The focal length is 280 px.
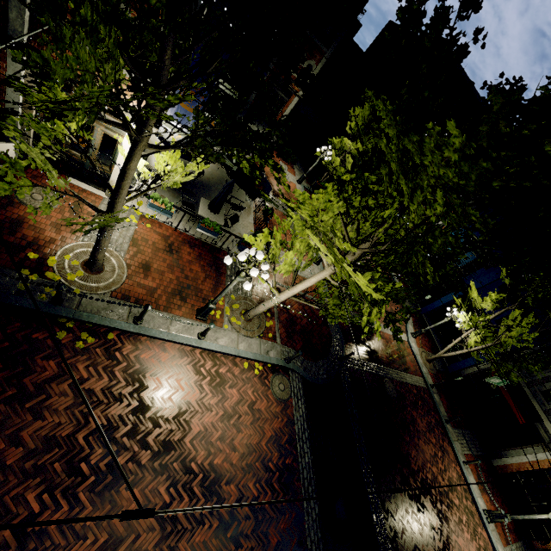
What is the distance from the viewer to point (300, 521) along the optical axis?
802cm

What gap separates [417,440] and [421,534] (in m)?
3.85

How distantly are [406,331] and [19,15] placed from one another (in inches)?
891

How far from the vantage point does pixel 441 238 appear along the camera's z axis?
13.7ft

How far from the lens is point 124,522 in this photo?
228 inches

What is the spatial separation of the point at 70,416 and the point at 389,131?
28.8 feet

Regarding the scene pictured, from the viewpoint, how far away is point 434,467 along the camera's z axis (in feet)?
43.5

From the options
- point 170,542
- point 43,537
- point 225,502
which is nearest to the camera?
point 43,537

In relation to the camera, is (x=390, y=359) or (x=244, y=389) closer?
(x=244, y=389)

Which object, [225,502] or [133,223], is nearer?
[225,502]

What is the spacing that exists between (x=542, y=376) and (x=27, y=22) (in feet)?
88.7

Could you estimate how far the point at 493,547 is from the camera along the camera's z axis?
12.6 m

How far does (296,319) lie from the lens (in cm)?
1273

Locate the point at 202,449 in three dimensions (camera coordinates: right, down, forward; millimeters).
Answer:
(-1970, 4721, 7461)

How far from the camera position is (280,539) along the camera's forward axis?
7.42m

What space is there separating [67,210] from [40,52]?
401cm

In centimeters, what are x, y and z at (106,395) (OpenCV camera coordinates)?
(-418, 296, 680)

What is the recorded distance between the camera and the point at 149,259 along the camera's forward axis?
9.61m

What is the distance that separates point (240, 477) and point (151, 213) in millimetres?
9505

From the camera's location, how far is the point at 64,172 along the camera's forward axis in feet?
30.6

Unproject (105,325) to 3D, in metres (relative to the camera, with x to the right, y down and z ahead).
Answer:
(-4.66, 1.38, 7.55)

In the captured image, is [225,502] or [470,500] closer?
[225,502]

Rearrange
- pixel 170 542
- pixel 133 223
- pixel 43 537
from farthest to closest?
pixel 133 223, pixel 170 542, pixel 43 537
